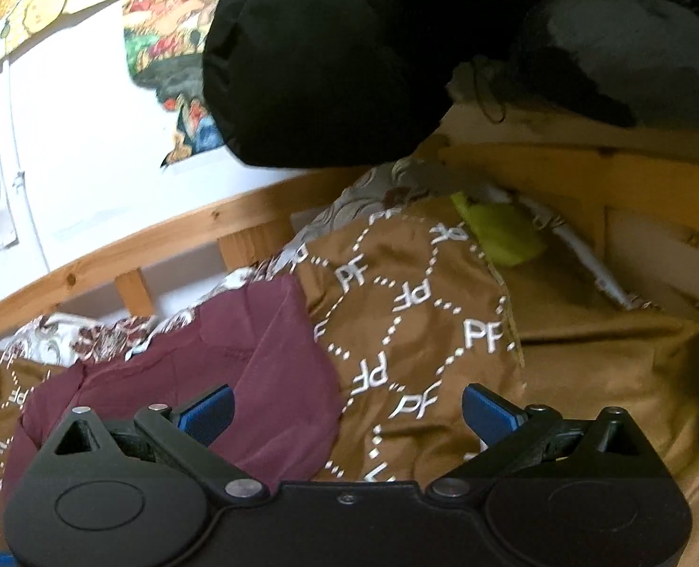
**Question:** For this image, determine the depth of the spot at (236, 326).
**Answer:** 352 millimetres

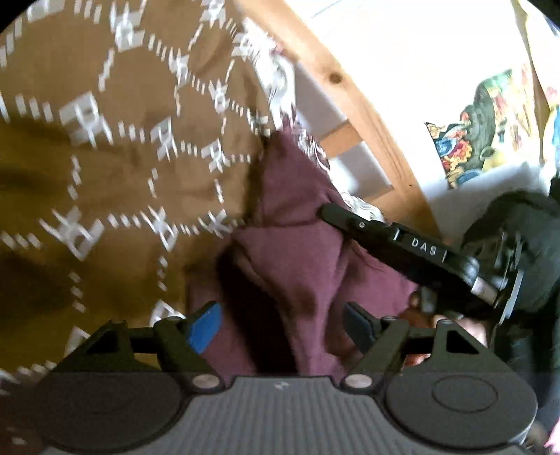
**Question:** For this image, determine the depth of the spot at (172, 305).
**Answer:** 160 millimetres

